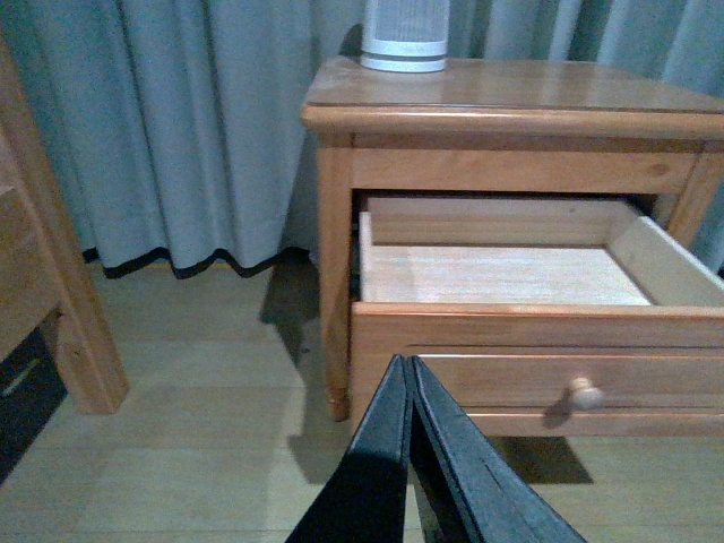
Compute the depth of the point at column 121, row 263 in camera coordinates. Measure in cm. 100.5 centimetres or so.
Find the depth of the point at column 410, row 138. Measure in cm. About 48.0 centimetres from the camera.
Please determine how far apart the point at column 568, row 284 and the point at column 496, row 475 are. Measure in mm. Around 500 millimetres, point to point.
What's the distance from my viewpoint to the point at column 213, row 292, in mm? The camera is 1023 millimetres from the point at column 213, row 292.
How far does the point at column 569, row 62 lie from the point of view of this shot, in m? Roughly 0.800 metres.
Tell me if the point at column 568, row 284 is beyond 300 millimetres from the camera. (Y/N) Y.
